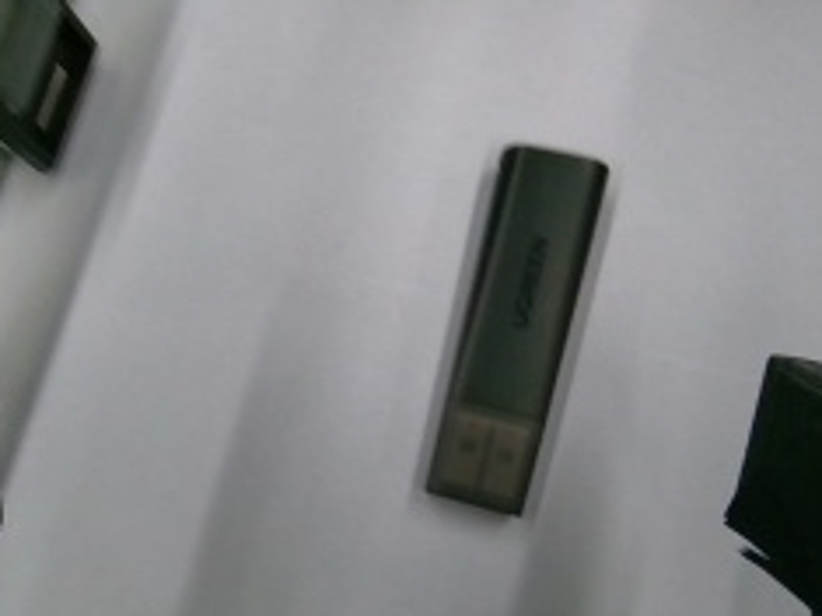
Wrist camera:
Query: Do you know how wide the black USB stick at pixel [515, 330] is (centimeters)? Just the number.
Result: 1.6
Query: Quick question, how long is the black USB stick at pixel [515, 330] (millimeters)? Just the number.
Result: 60
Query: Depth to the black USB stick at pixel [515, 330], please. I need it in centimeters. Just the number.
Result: 12.4
